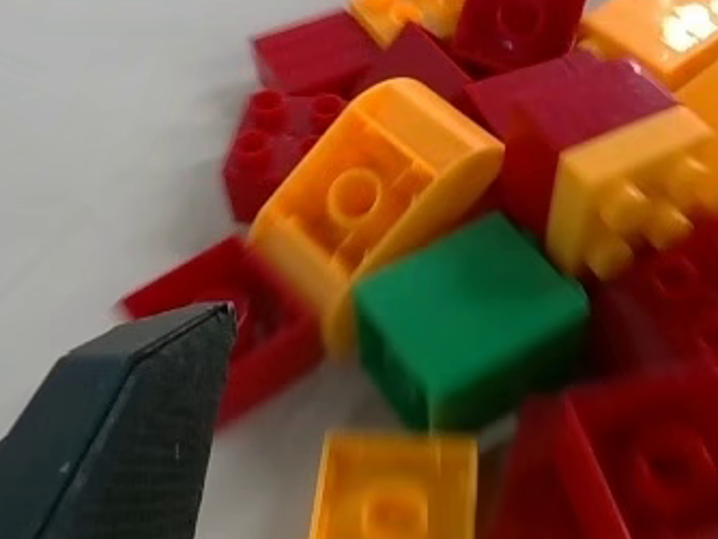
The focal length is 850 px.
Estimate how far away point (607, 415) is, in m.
0.147
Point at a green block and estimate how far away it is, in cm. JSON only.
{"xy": [467, 316], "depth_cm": 16.1}
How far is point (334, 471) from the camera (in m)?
0.156
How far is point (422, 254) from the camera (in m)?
0.171
